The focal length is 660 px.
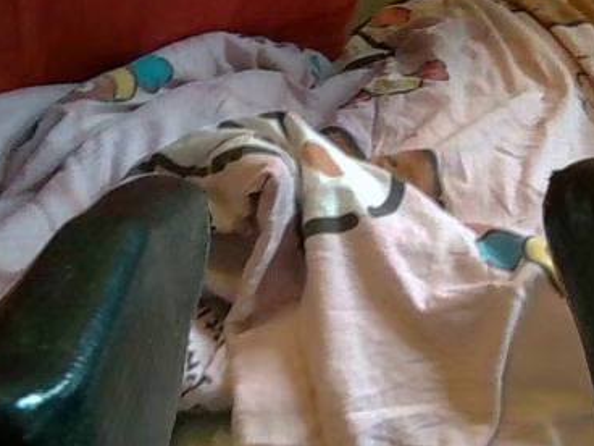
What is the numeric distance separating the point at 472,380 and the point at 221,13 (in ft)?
1.238

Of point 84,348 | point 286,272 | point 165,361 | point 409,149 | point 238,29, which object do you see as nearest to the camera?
point 84,348

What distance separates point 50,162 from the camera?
1.369 ft

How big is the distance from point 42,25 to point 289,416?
30.5 cm

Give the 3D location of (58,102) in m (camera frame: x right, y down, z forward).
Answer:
(-0.161, -0.081, 0.462)

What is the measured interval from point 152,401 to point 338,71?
0.672 meters

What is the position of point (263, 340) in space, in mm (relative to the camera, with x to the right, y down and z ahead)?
(-19, 68, 369)

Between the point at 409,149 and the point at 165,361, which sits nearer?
the point at 165,361

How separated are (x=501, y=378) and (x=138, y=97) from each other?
1.073ft

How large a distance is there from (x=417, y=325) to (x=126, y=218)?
30.4 cm

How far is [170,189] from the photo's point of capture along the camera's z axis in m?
0.089

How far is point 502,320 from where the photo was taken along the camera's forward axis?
1.153ft

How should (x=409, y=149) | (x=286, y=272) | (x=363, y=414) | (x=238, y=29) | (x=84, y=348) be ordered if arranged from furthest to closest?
(x=238, y=29)
(x=409, y=149)
(x=286, y=272)
(x=363, y=414)
(x=84, y=348)

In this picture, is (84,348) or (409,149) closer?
(84,348)

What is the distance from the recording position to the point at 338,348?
0.350 m

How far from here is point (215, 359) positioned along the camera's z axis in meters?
0.362

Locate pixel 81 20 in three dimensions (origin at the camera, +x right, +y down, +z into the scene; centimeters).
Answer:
(-14.7, -13.9, 47.0)

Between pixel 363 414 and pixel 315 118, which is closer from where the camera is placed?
pixel 363 414

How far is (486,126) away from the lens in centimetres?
55.3

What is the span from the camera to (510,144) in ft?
1.774

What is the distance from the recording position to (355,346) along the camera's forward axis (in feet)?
1.157

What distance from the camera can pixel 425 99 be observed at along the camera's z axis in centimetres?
57.9

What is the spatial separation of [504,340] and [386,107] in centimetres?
28.3
